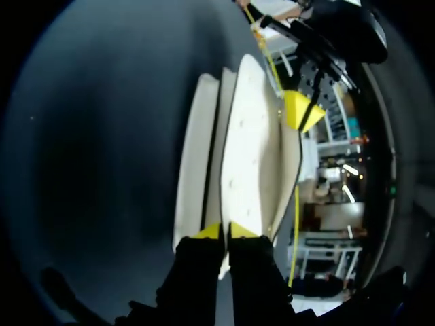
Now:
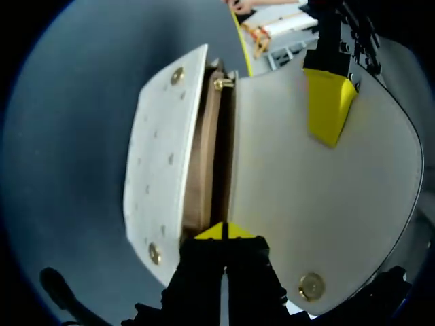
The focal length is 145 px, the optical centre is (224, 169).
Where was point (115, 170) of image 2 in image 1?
[168, 155]
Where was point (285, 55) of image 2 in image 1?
[279, 58]
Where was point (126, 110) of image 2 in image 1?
[179, 80]
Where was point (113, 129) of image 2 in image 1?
[164, 98]
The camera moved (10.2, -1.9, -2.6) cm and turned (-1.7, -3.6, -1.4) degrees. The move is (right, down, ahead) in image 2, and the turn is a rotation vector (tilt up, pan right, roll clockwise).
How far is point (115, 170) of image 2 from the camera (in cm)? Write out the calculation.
Match in image 1: (168, 155)
Lens distortion: too large to triangulate
Estimated depth ≈ 15.1 cm
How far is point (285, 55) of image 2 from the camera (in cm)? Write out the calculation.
Match in image 1: (279, 58)
Lens distortion: too large to triangulate
Estimated depth ≈ 256.4 cm
